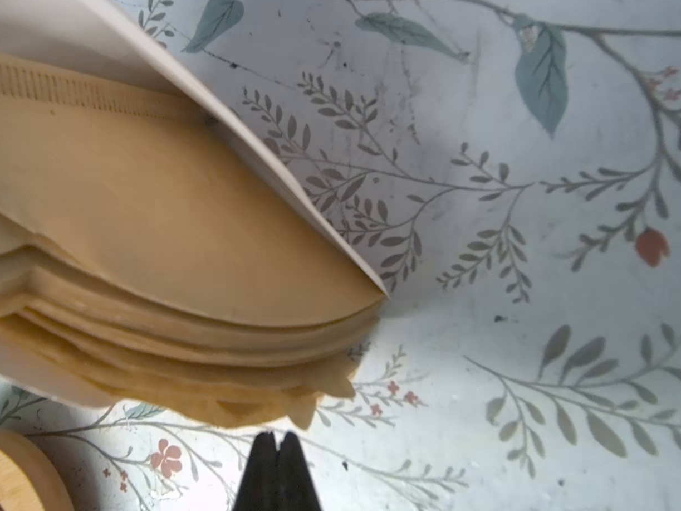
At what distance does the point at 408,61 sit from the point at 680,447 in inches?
5.62

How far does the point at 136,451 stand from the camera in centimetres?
16.2

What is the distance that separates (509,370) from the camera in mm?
139

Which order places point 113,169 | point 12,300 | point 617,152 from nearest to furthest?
point 12,300, point 113,169, point 617,152

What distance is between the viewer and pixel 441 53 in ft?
0.466

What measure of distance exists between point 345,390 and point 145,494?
107mm

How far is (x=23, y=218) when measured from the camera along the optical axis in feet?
0.201

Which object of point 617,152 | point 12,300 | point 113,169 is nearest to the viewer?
point 12,300

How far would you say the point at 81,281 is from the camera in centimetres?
6.8

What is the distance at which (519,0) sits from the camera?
138 millimetres

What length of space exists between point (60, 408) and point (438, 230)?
0.192 metres

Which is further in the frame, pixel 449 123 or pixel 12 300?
pixel 449 123

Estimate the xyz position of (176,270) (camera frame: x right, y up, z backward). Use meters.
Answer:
(-0.038, -0.003, -0.083)

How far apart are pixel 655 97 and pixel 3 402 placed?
30.1 cm

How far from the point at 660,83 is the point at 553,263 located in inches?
2.36

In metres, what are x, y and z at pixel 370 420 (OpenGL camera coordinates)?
(0.010, -0.057, -0.146)

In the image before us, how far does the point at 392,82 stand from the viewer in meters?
0.145

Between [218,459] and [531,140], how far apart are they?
166 mm

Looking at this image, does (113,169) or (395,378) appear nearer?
(113,169)

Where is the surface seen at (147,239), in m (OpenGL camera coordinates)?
(-0.045, 0.004, -0.082)

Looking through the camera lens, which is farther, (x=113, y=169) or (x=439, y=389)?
(x=439, y=389)

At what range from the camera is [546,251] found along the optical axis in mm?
137

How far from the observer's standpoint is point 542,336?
0.138m
